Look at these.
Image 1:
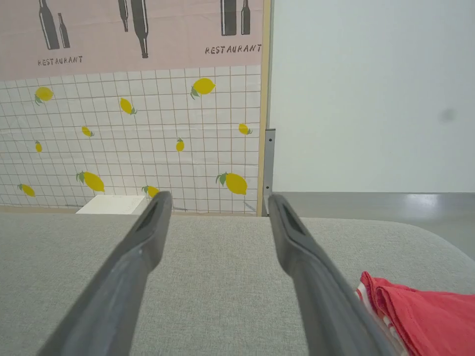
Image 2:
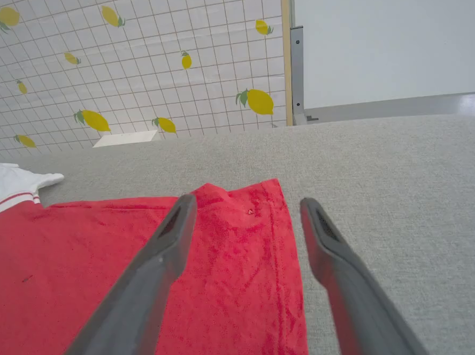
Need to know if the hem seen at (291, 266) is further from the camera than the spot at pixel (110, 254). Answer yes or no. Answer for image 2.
no
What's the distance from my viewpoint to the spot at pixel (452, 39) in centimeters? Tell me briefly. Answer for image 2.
About 85.0 cm from the camera.
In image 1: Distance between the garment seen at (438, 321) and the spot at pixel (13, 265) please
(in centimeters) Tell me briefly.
roughly 50.1 cm
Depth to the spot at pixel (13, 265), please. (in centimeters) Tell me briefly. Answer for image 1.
Looks like 30.6 cm.
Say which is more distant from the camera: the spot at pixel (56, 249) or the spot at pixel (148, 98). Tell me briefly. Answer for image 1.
The spot at pixel (148, 98) is the more distant one.
